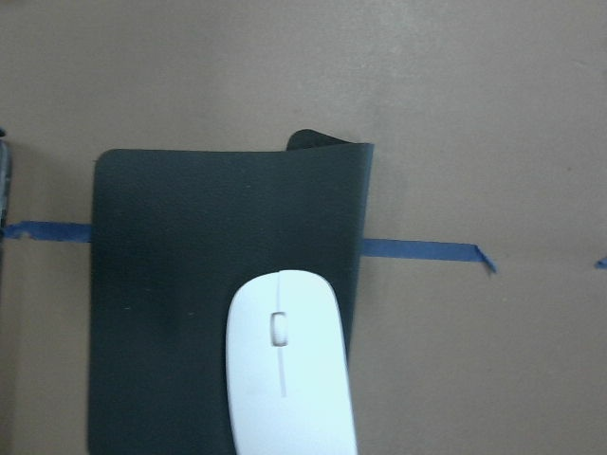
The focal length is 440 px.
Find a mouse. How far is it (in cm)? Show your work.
Location: (289, 402)
Endpoints: (227, 371), (345, 359)
Apparent size = √((345 - 227)² + (371 - 359)²) = 119 px
Physical size ≈ 6.0 cm
Depth = focal length · physical size / apparent size = 440 · 6.0 / 119 = 22.2 cm
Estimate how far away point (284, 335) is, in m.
0.224
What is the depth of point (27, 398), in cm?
21.9
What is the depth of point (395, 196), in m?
0.246
